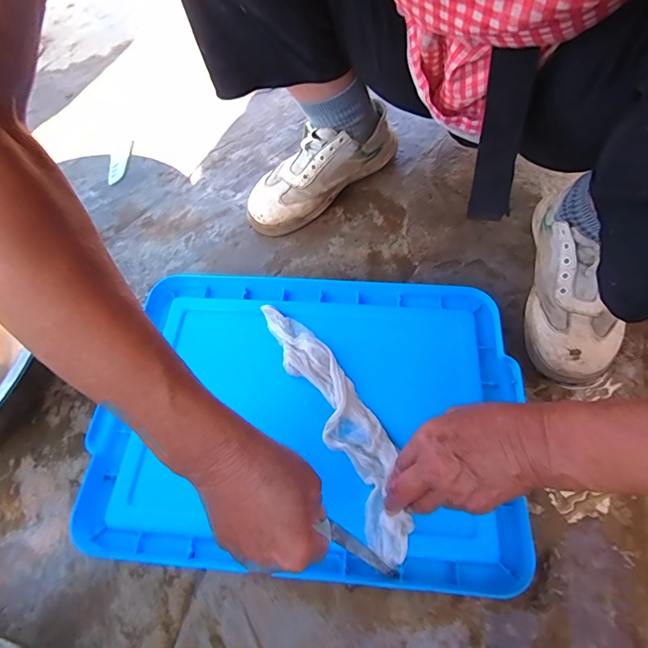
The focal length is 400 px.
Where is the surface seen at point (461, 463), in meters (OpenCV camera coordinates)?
(0.098, 0.099, 0.283)

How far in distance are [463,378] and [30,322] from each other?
375 mm

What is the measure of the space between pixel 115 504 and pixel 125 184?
45.9cm

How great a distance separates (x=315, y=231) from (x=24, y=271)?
397 millimetres

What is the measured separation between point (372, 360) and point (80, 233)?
12.31 inches

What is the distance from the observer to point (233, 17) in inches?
13.46

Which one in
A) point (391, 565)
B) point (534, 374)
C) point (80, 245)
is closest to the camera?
point (80, 245)

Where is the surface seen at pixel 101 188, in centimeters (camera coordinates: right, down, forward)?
(-33.8, -20.6, 60.0)

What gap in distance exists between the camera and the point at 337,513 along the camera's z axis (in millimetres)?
368

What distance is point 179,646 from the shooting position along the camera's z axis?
331 millimetres

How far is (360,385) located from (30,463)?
1.162ft

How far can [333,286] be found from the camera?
1.559 feet

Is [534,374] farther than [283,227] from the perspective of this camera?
No

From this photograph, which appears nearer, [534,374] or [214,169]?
[534,374]

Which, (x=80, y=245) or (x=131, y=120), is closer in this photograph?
(x=80, y=245)

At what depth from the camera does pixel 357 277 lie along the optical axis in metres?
0.506

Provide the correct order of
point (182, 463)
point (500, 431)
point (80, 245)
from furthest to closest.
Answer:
point (500, 431) > point (182, 463) > point (80, 245)

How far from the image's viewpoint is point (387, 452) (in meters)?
0.378

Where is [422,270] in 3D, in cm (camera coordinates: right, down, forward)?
(12.5, -6.9, 50.2)

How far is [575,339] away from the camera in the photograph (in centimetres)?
40.6

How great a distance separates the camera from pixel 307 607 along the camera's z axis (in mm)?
341

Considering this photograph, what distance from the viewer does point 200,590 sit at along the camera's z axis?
34.8 centimetres
